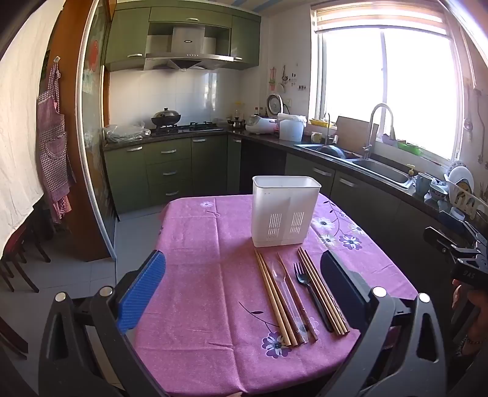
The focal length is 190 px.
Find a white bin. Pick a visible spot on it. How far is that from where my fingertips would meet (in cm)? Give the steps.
Where the fingertips would meet: pixel (241, 249), depth ~ 13.1 cm
White bin: pixel (283, 202), depth ~ 37.8 cm
Forward = object depth - fingertip depth = 37.8 - 13.1 = 24.7 cm
Right of the fingertips ~ 8.5 cm
Down from the fingertips ~ -3.1 cm
Total distance = sqrt(forward**2 + right**2 + down**2) = sqrt(24.7**2 + 8.5**2 + (-3.1)**2) = 26.3 cm
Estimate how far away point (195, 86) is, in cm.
197.7
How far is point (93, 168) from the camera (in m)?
1.059
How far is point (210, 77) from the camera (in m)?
2.021
